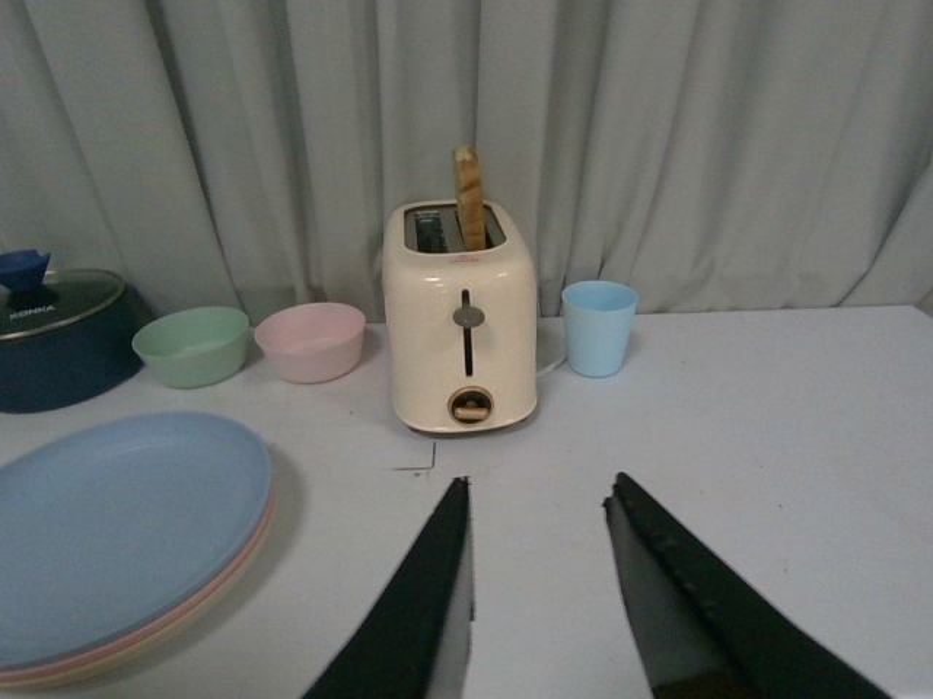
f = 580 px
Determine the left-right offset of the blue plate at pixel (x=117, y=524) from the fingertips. left 27.1 centimeters
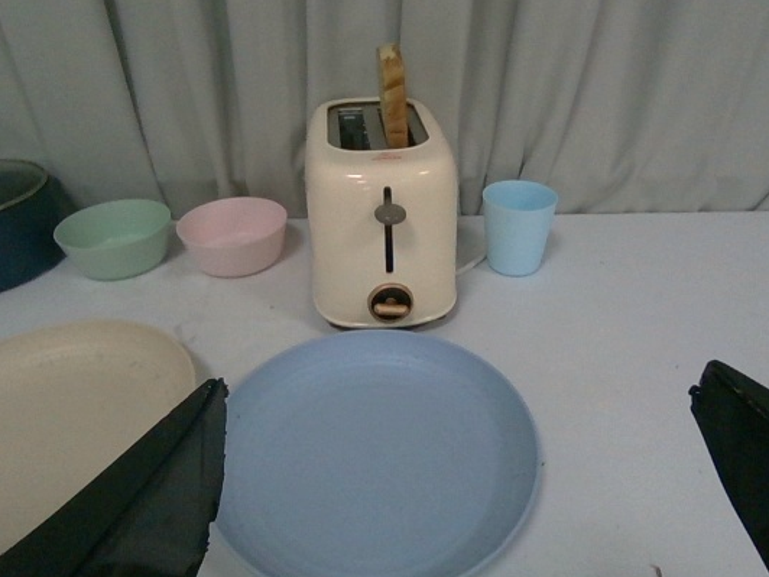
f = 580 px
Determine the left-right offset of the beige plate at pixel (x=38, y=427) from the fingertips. left 27.1 centimeters
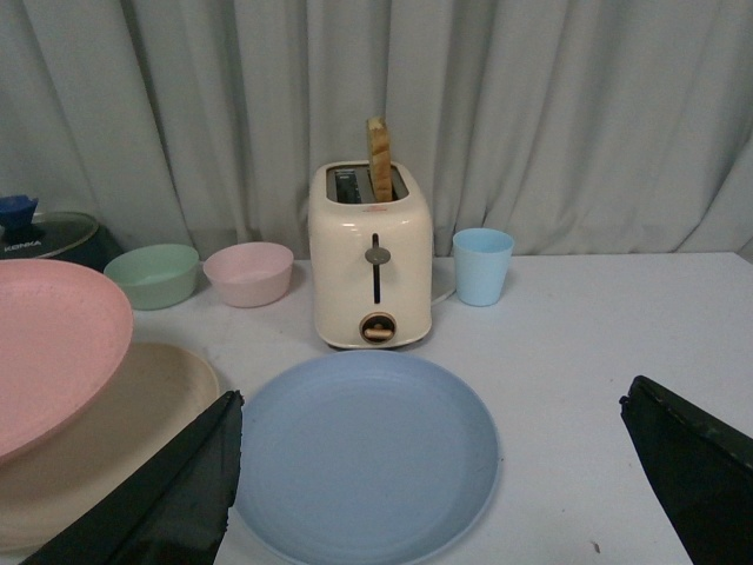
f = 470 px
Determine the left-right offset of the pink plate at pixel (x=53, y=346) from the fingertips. left 28.7 centimeters
